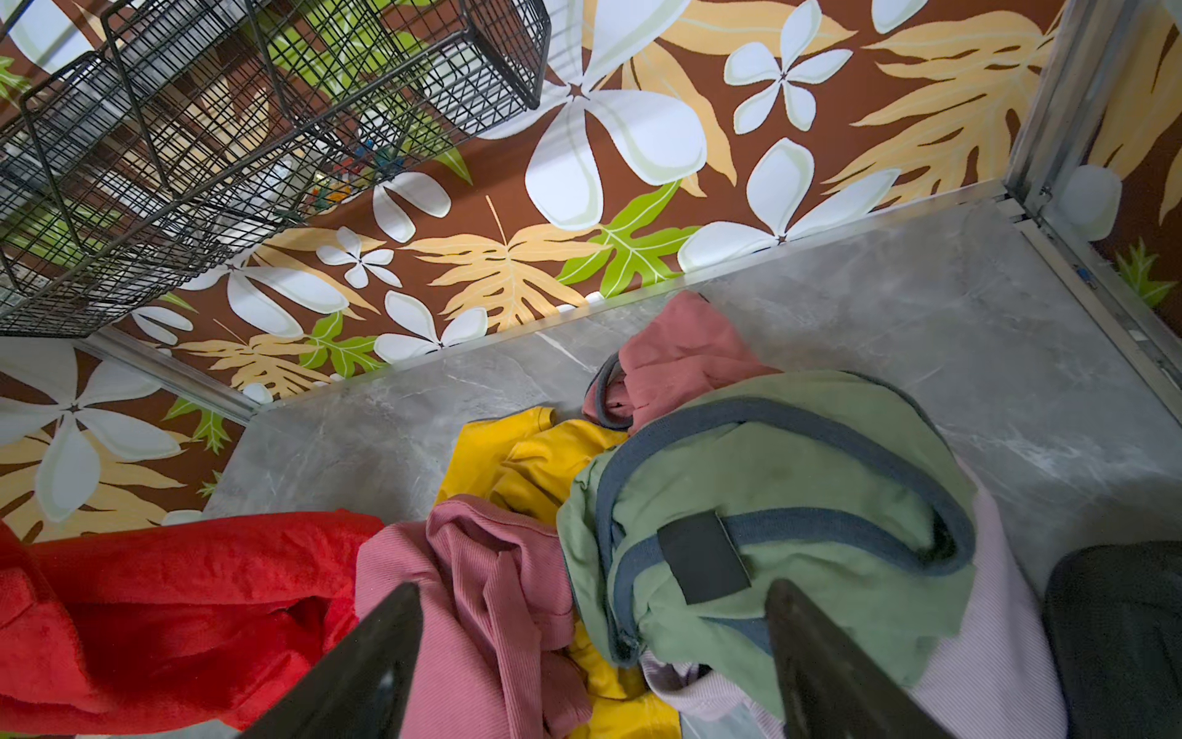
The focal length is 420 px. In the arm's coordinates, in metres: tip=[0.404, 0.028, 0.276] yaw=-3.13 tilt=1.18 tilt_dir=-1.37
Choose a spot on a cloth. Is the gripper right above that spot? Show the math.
Cloth: pixel (162, 629)
Where the gripper would land: (724, 668)
Error right in the image ≈ -0.408 m
Error up in the image ≈ 0.035 m
Image right, in the arm's axes = (cos(yaw), sin(yaw)) = (cos(-3.13), sin(-3.13)) = (-1.000, -0.012)
Image up, in the arm's axes = (-sin(yaw), cos(yaw)) = (0.012, -1.000)
Move = error right × image right + error up × image up = -0.408 × (-1.000, -0.012) + 0.035 × (0.012, -1.000) = (0.408, -0.030) m
Target = tip + move = (0.404, 0.028) + (0.408, -0.030) = (0.812, -0.002) m
Distance to move = √(0.408² + (-0.030)²) = 0.409 m
Lined up (within 0.02 m)? 0.409 ≥ 0.02, so no
